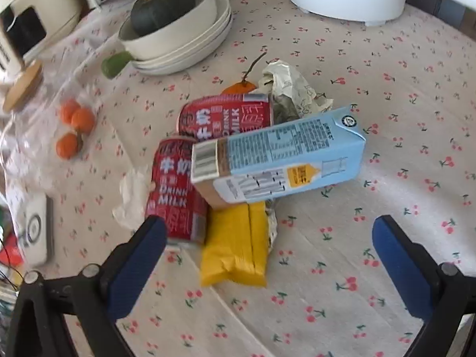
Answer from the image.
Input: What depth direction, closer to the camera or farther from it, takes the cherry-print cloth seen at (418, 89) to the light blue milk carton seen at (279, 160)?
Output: closer
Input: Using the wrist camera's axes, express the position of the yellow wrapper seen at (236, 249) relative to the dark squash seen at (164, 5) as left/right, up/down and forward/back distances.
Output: right: 4.4 inches, then down: 10.5 inches, then back: 3.2 inches
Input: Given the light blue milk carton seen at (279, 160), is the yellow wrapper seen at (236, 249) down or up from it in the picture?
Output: down
